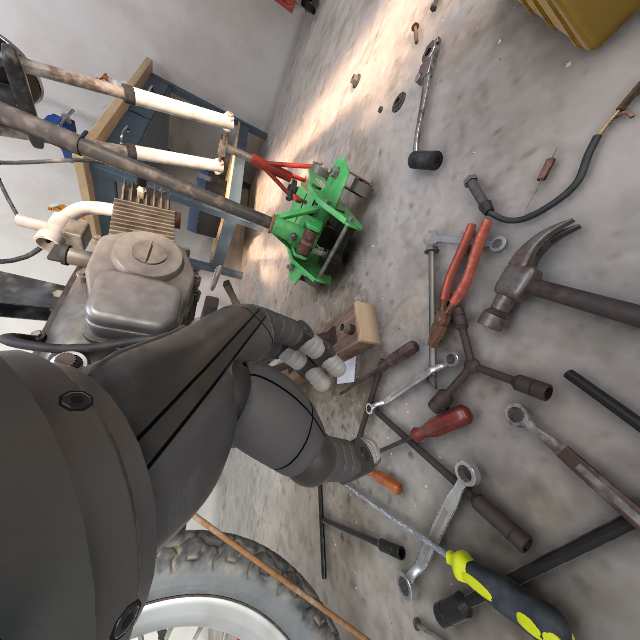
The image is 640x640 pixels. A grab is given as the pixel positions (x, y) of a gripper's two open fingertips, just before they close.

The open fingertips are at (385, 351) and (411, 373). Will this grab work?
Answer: Yes

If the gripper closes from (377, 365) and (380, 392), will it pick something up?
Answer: Yes

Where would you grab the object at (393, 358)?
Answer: [[374, 367], [382, 388]]

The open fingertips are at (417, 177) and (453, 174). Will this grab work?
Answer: No

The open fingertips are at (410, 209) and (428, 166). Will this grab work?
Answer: No

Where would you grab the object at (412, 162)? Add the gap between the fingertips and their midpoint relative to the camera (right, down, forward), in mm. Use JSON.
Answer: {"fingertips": [[420, 177], [434, 149]], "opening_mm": 48, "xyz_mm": [191, -278, 466]}

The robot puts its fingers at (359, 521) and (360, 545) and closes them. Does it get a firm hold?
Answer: Yes

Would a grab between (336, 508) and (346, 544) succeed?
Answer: Yes

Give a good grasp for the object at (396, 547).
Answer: [[354, 520], [356, 542]]

